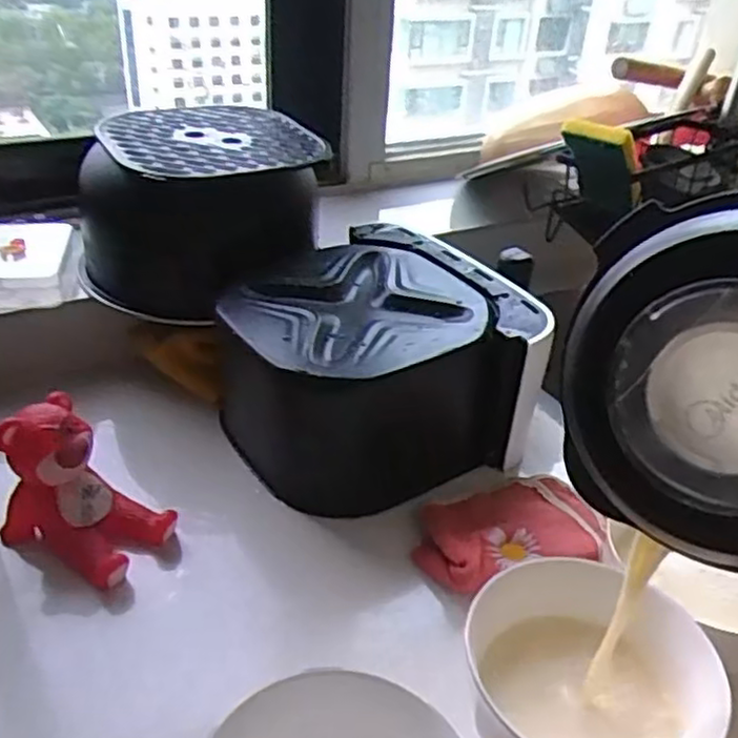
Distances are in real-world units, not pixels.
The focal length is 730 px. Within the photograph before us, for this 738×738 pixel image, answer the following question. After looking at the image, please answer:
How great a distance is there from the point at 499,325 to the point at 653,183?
0.351 m

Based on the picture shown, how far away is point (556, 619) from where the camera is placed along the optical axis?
0.409m

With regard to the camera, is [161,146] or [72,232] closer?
[161,146]

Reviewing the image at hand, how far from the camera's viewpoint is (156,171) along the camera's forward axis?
1.918ft

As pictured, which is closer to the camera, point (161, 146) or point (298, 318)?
point (298, 318)

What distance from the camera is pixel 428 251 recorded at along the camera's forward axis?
25.19 inches

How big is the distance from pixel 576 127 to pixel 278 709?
0.582 metres

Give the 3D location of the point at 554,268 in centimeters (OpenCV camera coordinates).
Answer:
(22.5, -12.2, 88.9)

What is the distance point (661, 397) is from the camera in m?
0.257

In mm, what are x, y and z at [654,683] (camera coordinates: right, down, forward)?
(145, 160, 373)

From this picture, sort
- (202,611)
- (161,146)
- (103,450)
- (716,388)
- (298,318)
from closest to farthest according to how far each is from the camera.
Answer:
(716,388) < (202,611) < (298,318) < (161,146) < (103,450)

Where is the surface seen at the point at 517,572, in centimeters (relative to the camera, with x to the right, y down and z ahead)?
(8.0, 11.0, 39.6)

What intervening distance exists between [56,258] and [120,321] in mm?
82

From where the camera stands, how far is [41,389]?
66.5cm

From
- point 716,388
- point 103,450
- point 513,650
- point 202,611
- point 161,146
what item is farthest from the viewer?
point 103,450

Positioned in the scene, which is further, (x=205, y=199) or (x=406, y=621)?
(x=205, y=199)

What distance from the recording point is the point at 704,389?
0.819 ft

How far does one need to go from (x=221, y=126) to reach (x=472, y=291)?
11.57 inches

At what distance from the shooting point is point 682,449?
0.256 meters

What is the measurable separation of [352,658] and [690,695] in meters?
0.196

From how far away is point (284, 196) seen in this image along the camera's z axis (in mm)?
613

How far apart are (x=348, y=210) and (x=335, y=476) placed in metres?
0.456

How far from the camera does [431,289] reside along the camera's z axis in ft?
1.933
